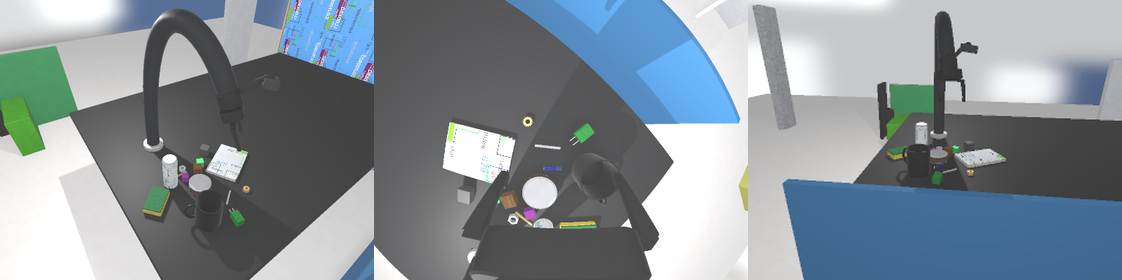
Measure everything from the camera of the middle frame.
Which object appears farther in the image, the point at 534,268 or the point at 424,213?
the point at 424,213

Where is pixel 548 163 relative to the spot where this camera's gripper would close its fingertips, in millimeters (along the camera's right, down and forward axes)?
(-32, 25, 272)

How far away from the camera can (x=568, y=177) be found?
44.4 cm

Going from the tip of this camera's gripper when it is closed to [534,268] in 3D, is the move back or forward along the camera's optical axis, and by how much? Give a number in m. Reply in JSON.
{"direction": "back", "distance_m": 0.107}

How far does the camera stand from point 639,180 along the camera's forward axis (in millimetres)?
470

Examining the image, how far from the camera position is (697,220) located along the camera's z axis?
1.263 meters

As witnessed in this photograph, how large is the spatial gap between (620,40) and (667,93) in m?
0.248

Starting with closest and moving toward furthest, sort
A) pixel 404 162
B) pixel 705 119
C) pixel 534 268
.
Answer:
pixel 534 268 → pixel 404 162 → pixel 705 119

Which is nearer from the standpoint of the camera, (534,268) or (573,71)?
(534,268)

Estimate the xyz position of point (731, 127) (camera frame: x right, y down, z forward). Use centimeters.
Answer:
(183.4, -13.7, 125.3)

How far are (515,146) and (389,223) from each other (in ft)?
2.020

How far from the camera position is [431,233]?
406 millimetres

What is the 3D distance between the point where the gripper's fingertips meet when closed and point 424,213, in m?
0.529

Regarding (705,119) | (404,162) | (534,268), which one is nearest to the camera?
(534,268)

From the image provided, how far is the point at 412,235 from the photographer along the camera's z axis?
0.397 meters

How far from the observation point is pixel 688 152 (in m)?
1.177

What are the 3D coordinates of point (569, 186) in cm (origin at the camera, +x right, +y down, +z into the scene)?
(2.2, 12.0, 44.6)

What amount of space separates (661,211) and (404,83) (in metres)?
1.714

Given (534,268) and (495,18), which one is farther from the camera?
(495,18)

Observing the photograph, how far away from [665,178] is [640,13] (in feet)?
3.891

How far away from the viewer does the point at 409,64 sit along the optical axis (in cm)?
36.4

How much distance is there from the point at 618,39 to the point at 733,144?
1905 millimetres

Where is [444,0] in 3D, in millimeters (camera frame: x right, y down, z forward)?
(-390, -465, 358)

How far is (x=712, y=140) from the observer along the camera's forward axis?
3.984 feet

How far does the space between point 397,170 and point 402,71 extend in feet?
1.040

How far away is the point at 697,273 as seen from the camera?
139.2 cm

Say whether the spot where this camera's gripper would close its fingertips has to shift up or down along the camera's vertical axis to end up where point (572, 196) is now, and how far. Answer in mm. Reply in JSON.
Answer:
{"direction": "down", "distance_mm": 115}
